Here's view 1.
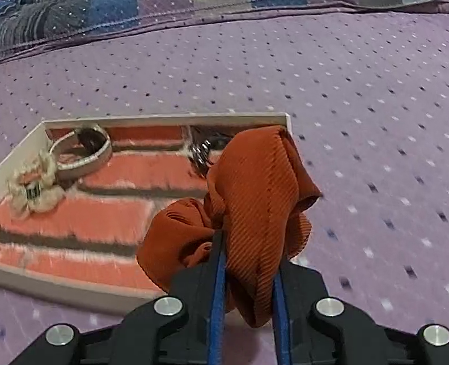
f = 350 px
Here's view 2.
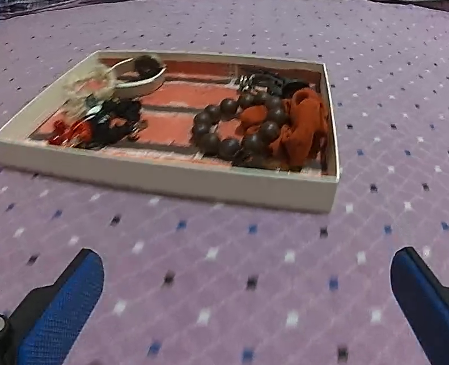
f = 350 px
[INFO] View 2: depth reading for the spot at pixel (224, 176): 0.263m
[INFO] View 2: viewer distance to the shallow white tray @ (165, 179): 0.276m
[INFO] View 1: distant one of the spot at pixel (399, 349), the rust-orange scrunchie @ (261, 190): the rust-orange scrunchie @ (261, 190)
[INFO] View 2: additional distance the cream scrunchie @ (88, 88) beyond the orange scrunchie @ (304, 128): 0.108m
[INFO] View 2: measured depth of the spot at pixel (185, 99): 0.415m
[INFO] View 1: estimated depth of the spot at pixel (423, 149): 0.350m
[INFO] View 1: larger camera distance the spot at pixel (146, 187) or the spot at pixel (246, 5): the spot at pixel (246, 5)
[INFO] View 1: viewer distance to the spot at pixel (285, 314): 0.077m
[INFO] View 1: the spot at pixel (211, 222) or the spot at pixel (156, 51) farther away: the spot at pixel (156, 51)
